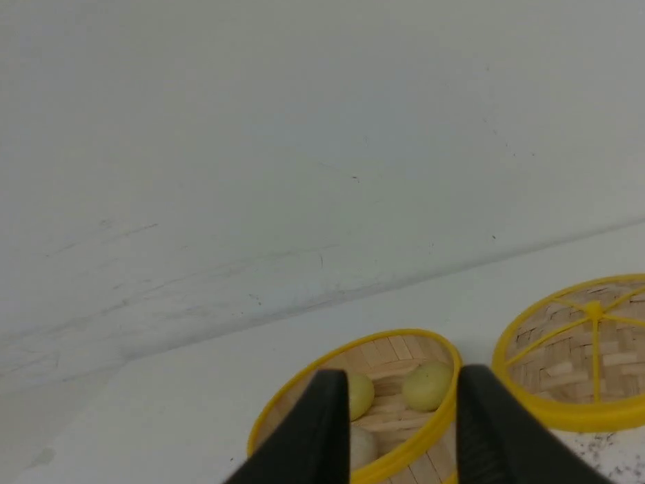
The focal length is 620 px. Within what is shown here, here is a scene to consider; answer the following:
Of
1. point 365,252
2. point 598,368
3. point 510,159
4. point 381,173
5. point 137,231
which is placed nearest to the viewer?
point 598,368

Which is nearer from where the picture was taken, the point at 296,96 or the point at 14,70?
the point at 296,96

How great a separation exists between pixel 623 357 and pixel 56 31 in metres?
0.845

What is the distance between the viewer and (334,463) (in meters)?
0.095

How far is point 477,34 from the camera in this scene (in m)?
0.740

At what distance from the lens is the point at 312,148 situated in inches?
34.60

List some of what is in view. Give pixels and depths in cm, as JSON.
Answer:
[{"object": "basket", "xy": [397, 458], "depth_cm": 49.0}]

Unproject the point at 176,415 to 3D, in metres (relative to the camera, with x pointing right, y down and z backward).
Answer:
(-0.204, 0.243, -0.898)

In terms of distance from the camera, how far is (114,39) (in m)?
0.897

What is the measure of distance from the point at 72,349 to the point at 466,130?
86.1cm

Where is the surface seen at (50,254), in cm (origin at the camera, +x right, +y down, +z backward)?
(-46.7, 2.2, -112.9)

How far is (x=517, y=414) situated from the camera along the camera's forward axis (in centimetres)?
9.3

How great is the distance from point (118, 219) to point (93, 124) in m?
0.156

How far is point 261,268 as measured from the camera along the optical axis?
39.49 inches

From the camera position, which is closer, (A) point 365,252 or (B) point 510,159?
(B) point 510,159

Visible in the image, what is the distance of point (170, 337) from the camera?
1.137 metres

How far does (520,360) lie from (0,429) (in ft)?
3.278

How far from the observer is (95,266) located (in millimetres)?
1111
